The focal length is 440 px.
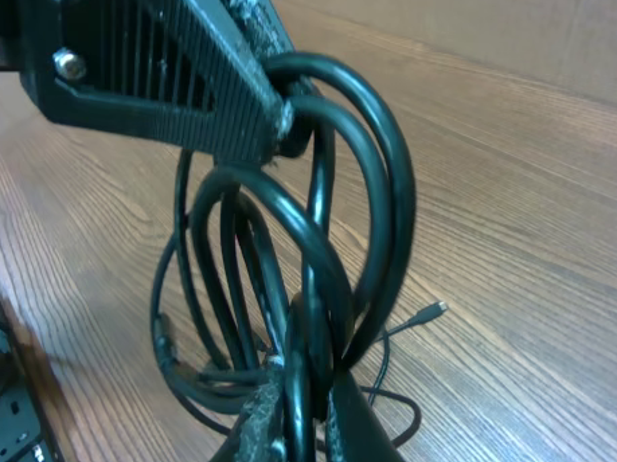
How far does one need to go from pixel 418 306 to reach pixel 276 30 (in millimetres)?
380

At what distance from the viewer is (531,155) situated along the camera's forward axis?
53.2 cm

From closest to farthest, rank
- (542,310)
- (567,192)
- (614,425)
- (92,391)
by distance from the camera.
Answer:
(614,425)
(542,310)
(92,391)
(567,192)

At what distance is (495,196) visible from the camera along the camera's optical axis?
50.2 centimetres

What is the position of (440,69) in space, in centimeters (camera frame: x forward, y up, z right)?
(68.7, 25.9, 21.1)

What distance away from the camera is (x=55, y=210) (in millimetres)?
651

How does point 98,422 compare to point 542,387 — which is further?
point 98,422

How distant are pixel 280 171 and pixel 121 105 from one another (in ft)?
1.643

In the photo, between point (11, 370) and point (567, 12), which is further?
point (567, 12)

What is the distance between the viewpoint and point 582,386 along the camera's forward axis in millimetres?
357

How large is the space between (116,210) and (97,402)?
27.8 centimetres

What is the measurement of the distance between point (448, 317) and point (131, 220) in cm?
43.2

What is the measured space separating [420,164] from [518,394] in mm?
301

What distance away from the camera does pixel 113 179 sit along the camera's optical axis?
67.1cm

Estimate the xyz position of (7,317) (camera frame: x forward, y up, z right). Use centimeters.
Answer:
(53.5, -10.5, -36.4)

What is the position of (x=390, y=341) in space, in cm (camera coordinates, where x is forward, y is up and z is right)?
(41.7, -10.6, 7.9)

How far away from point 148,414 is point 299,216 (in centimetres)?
40.3

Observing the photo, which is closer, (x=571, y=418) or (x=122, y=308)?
(x=571, y=418)

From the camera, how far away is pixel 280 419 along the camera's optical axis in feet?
0.236

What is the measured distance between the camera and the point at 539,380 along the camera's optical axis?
0.366 metres

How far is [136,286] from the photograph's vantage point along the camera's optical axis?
1.723ft

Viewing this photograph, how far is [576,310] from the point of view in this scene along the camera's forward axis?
0.397 metres

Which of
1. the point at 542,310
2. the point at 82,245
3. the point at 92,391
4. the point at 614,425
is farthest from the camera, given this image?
the point at 82,245
